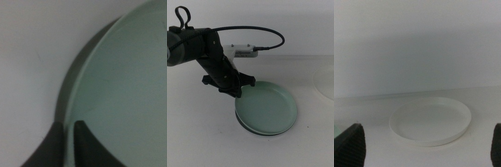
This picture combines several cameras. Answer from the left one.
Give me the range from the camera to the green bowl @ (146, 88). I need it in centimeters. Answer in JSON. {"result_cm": 17.9}
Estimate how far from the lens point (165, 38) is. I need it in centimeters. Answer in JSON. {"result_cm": 18.4}
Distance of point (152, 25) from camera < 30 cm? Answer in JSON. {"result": true}
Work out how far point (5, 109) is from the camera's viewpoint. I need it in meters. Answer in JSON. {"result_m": 0.160}
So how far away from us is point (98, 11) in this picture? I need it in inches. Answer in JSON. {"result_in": 7.0}
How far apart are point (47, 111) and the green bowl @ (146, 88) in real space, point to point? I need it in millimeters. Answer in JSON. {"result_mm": 84}
